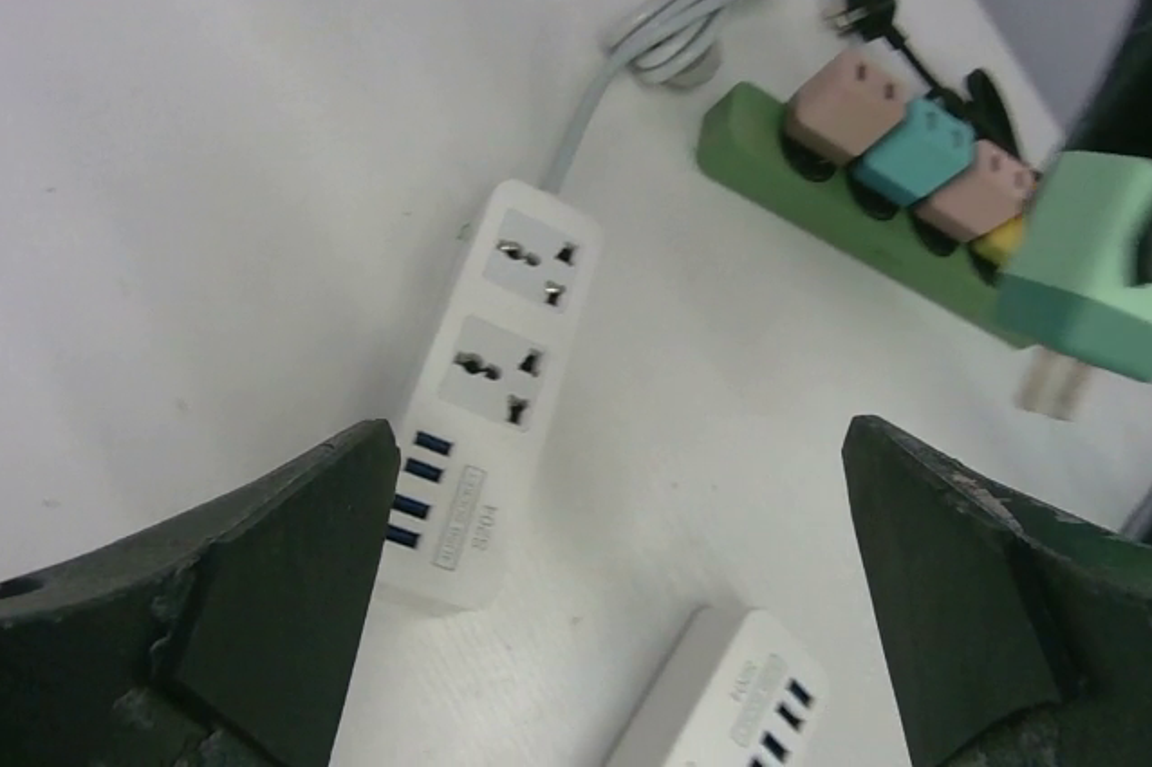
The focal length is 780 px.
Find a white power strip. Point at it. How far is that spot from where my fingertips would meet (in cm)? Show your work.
Where the fingertips would meet: pixel (619, 434), depth ≈ 14.9 cm
White power strip: pixel (732, 708), depth ≈ 26.9 cm
Forward = object depth - fingertip depth = 26.9 - 14.9 = 12.0 cm
Right of the fingertips ≈ 3.8 cm
Down from the fingertips ≈ 11.0 cm
Straight-line distance = √(forward² + right² + down²) = √(12.0² + 3.8² + 11.0²) = 16.7 cm
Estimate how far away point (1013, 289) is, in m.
0.184
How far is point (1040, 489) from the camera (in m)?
0.443
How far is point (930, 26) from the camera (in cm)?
56.3
